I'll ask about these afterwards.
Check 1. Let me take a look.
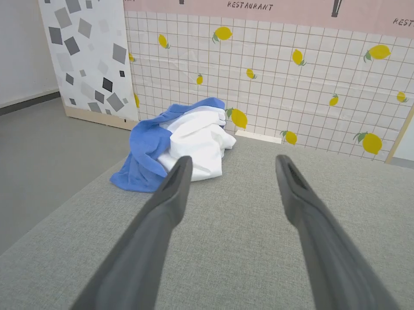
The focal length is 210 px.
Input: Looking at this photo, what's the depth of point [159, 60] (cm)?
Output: Around 98.5 cm.
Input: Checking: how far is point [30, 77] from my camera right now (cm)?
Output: Around 150.5 cm.
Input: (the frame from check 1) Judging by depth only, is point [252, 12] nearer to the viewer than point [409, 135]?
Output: Yes.
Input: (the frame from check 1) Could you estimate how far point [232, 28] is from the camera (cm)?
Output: Around 80.6 cm.
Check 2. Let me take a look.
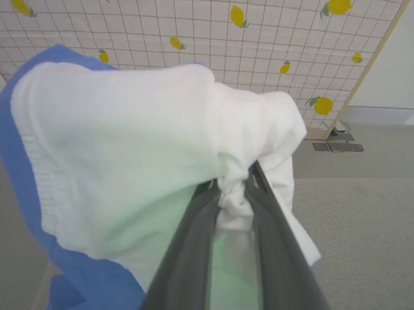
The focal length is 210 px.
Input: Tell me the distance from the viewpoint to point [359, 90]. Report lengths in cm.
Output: Around 90.7 cm.
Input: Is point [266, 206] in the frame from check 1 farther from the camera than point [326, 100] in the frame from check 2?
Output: No.
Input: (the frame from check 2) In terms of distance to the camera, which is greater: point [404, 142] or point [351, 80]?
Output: Point [404, 142].
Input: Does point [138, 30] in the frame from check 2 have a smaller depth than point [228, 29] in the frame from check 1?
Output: Yes.
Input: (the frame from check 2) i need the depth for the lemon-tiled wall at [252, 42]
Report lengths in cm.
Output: Around 61.4 cm.
